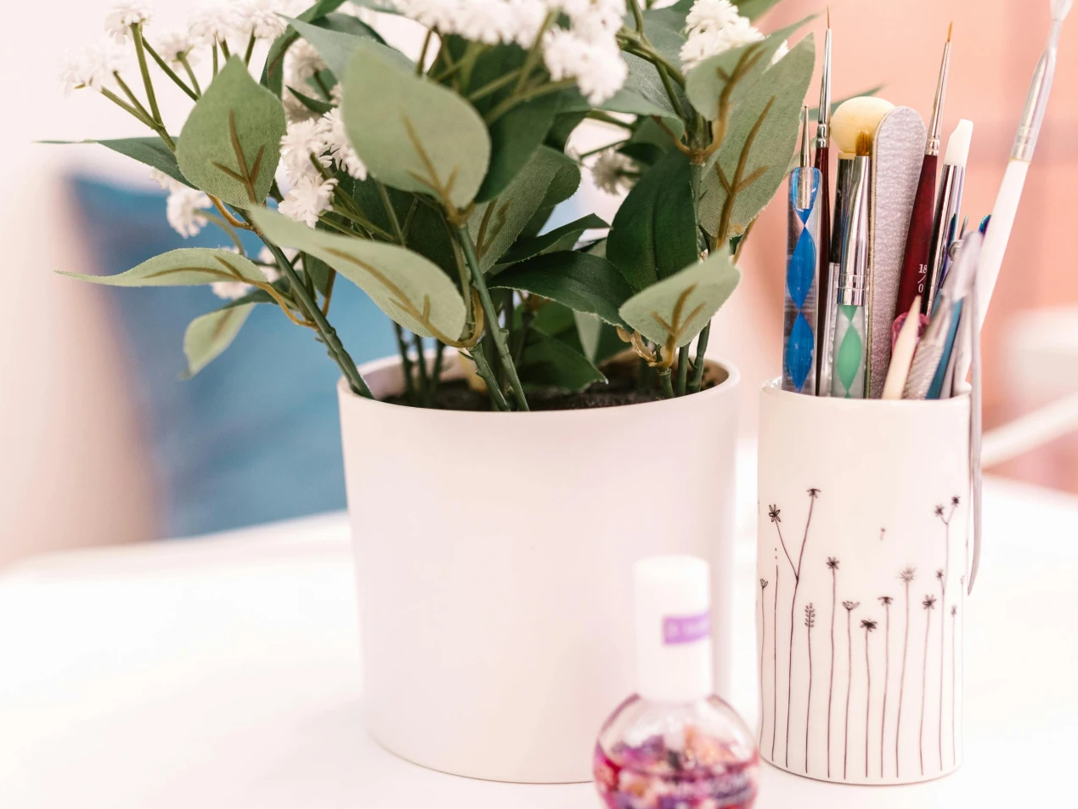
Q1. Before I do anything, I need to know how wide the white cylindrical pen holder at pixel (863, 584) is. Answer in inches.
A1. Somewhere near 2.3 inches.

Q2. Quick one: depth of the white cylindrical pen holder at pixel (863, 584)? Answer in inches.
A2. That's 20.8 inches.

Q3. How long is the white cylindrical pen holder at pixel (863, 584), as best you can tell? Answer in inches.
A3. It's 4.1 inches long.

